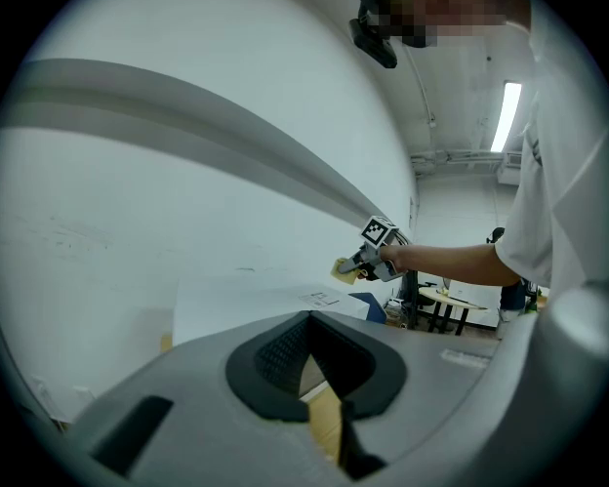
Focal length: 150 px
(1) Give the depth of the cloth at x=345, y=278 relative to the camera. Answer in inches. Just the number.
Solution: 17
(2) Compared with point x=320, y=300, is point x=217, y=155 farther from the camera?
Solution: yep
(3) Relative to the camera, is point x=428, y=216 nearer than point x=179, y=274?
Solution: nope
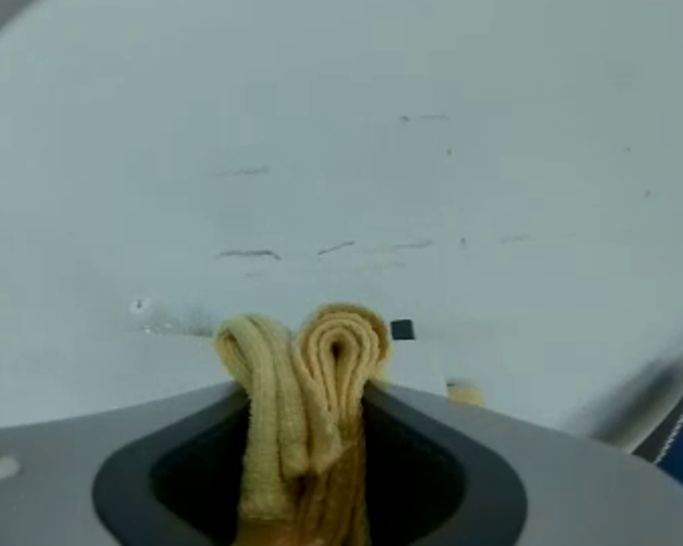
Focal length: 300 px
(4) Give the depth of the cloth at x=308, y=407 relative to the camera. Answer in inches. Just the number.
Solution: 4
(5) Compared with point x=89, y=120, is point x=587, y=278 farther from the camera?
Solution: yep
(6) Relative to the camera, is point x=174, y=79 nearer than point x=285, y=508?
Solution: nope
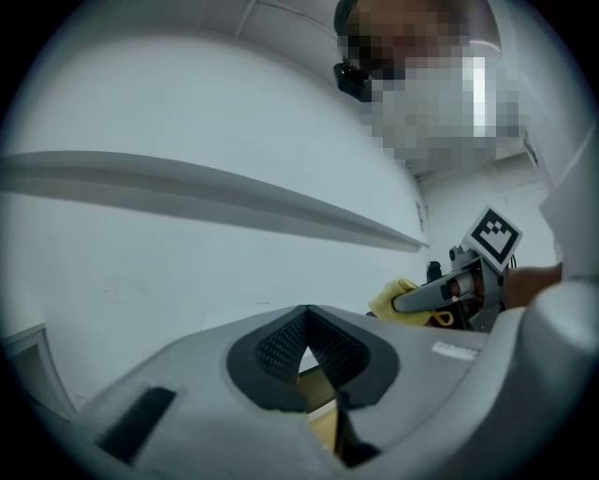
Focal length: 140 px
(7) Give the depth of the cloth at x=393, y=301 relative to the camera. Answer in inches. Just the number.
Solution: 6
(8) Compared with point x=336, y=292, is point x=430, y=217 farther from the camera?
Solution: yep
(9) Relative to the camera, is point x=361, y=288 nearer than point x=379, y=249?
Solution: yep
